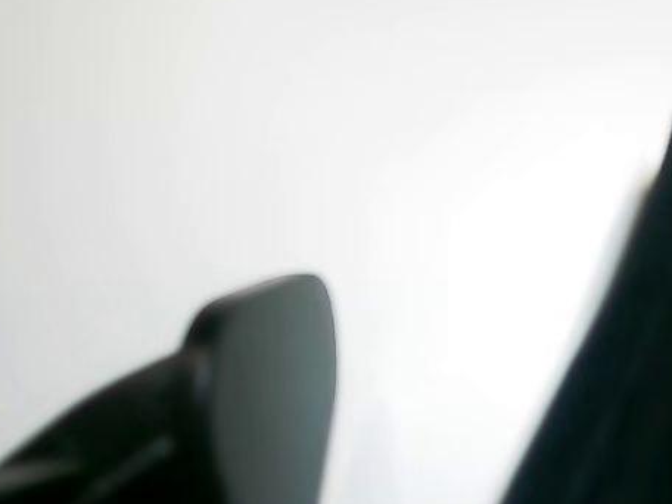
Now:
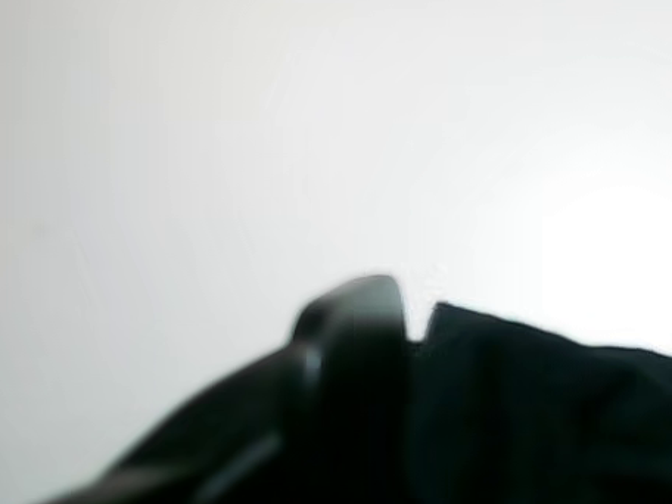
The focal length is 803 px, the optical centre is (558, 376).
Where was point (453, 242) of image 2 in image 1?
out of view
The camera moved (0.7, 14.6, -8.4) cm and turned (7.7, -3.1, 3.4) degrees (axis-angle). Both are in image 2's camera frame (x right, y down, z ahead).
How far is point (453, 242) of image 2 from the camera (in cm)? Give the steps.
Match in image 1: out of view, so can't triangulate
Depth: about 19.9 cm
